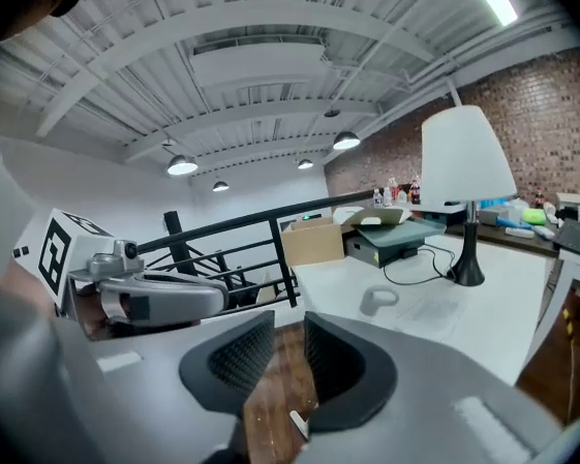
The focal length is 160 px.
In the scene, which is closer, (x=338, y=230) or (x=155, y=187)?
(x=338, y=230)

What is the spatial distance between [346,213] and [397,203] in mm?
587

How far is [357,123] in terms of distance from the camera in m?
3.875

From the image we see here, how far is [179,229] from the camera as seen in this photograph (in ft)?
6.807

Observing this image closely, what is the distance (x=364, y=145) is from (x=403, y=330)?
15.982 feet

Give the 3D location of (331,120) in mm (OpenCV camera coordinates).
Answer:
(1101, -2997, 3612)

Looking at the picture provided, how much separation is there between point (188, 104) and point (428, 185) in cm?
323.1

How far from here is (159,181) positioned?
343.6 cm

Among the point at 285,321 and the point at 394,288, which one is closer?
the point at 394,288

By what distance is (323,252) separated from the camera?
56.3cm

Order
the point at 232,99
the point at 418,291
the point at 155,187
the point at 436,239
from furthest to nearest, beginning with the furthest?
the point at 155,187 → the point at 232,99 → the point at 436,239 → the point at 418,291

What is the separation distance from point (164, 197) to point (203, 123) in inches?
101.55

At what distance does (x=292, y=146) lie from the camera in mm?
4470

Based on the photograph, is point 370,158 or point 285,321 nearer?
point 285,321

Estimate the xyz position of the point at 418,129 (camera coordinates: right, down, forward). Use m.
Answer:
(2.447, -1.974, 2.176)

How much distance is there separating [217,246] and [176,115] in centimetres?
463.0

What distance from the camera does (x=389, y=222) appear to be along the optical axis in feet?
1.595

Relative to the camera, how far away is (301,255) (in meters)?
0.578

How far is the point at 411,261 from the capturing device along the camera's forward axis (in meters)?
0.398

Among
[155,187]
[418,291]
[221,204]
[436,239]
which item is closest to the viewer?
[418,291]

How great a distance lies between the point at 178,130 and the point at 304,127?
3.147 m

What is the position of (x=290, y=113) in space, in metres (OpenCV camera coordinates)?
(-0.003, -2.221, 2.519)

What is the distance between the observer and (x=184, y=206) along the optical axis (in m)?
4.809
